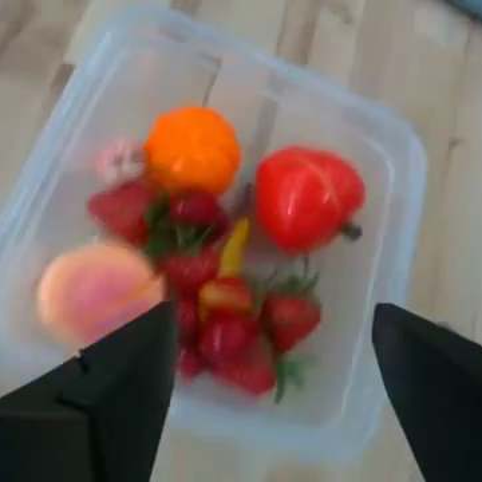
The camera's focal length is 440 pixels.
Query: Hey, is the hand aimed at the red round fruit at (308, 197) to within about 14 millimetres?
Result: no
Query: left or right of the gripper, the pink ball at (95, 291)?
Result: left
Query: quick check: the orange ball at (192, 147) left or right of the tool tip
Result: left
Query: Give the vertical distance between the gripper's pointing direction and the orange ball at (192, 147) in the hand-mounted camera view. No need to be exact. Say it as you would aloud.
Result: up: twenty-seven millimetres
Query: Report the distance the red round fruit at (308, 197) lies ahead of the fingertips along the gripper's heading. No need to be exact. Say it as you would aloud.
Result: one hundred thirteen millimetres
